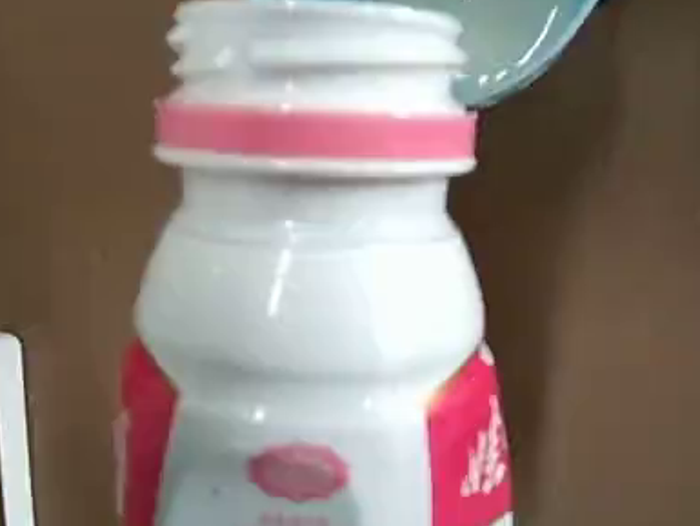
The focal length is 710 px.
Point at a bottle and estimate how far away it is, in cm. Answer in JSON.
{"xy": [315, 415], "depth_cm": 7.6}
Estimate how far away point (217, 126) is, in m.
0.076
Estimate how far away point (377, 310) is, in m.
0.076
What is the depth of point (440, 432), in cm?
8.1
